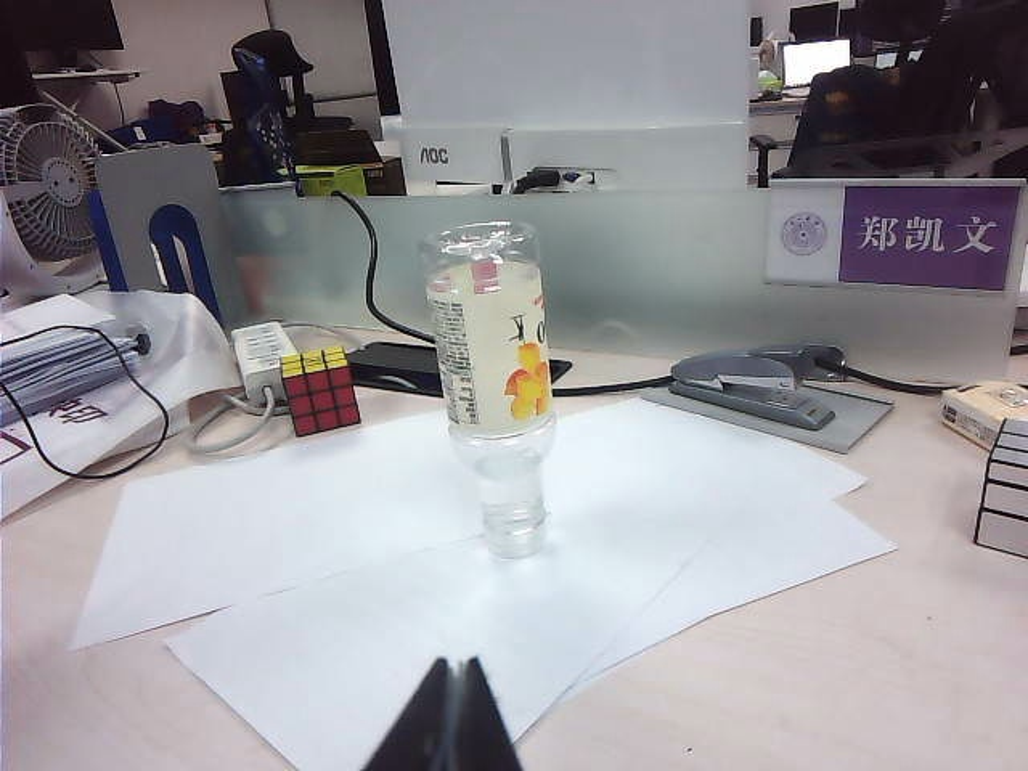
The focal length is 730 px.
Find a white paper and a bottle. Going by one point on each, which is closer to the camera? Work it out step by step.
White paper: at (204, 538), depth ≈ 51.4 cm
Bottle: at (484, 285), depth ≈ 37.7 cm
Compare the depths: 37.7 < 51.4
Answer: bottle
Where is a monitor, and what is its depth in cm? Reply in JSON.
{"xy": [805, 60], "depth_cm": 393.2}
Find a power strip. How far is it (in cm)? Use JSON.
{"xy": [262, 344], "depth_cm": 77.2}
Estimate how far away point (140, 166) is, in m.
0.850
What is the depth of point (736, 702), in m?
0.341
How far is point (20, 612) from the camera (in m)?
0.458
